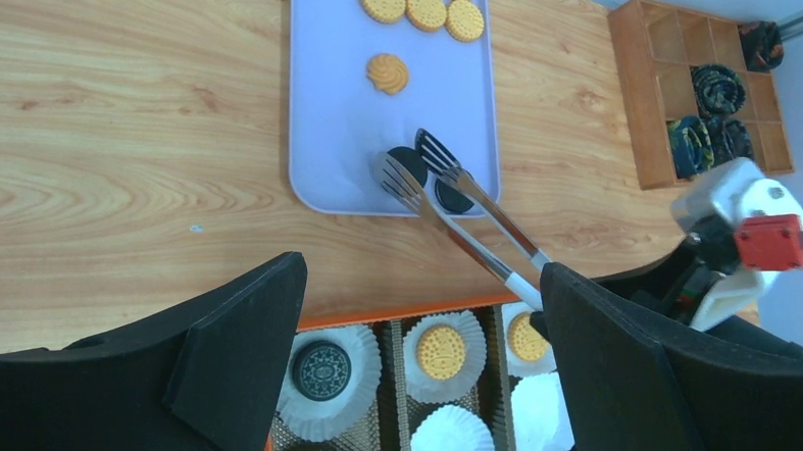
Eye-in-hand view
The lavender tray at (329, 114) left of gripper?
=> Yes.
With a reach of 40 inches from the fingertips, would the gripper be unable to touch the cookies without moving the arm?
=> No.
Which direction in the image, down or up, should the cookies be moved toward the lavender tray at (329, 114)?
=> Down.
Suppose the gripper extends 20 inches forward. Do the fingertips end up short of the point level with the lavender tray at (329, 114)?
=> No.
